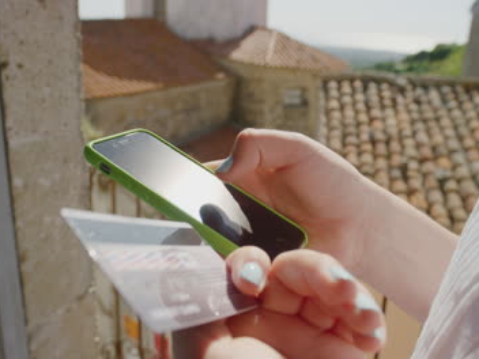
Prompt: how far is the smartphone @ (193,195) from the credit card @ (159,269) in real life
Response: approximately 3.9 inches

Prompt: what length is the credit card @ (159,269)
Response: approximately 3.1 inches

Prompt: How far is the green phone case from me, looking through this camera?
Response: approximately 13.5 inches

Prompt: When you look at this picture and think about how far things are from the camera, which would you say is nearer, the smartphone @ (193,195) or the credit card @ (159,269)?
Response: the credit card

